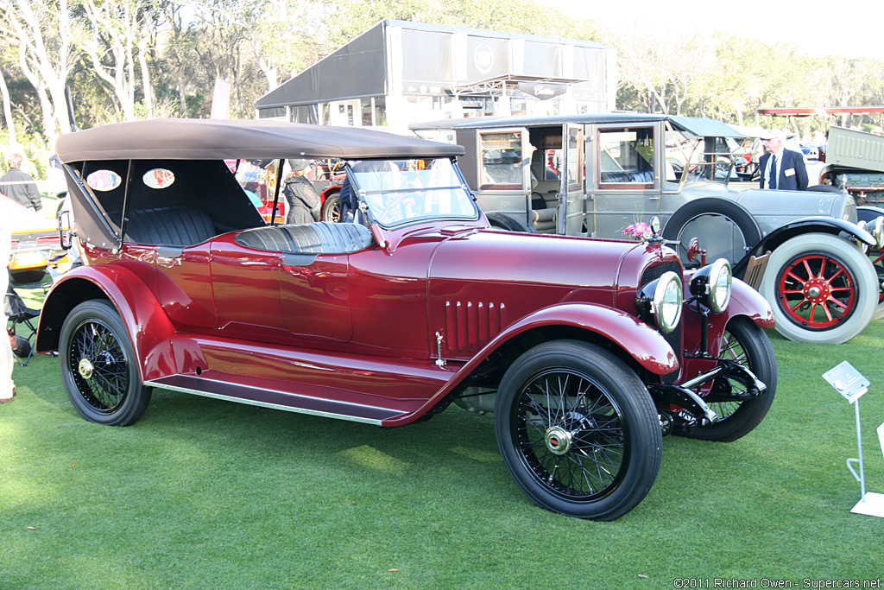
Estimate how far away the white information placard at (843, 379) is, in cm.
332.6
